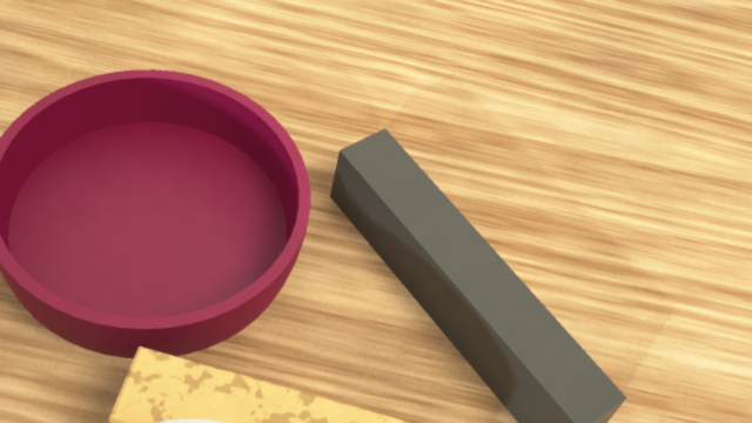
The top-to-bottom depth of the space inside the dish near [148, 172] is 16 mm.
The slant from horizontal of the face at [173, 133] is 0°.
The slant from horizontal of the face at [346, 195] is 90°.
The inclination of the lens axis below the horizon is 53°.
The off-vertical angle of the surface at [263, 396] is 90°.
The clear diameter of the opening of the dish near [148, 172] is 72 mm.
